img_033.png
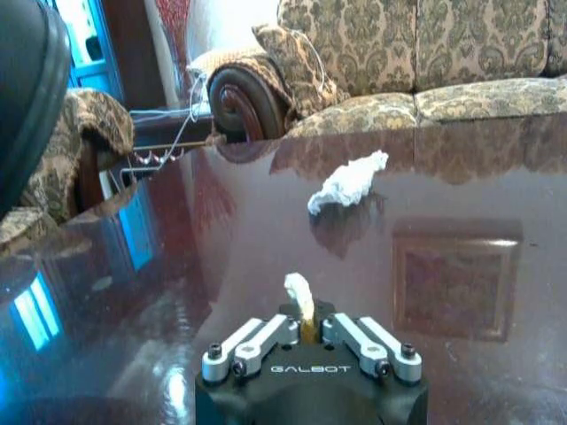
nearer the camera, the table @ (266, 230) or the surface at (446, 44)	table @ (266, 230)
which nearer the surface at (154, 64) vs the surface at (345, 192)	surface at (345, 192)
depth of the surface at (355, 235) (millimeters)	320
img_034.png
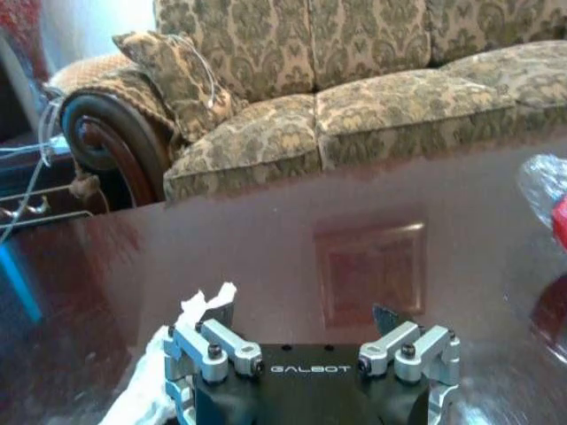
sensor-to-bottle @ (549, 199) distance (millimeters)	290
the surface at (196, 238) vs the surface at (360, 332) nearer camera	surface at (360, 332)
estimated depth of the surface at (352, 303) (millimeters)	279
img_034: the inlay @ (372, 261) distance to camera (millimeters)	318
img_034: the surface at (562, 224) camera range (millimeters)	269
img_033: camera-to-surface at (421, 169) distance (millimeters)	447
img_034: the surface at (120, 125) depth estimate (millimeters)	916
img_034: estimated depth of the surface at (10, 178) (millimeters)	1121
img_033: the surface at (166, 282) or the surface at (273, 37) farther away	surface at (273, 37)
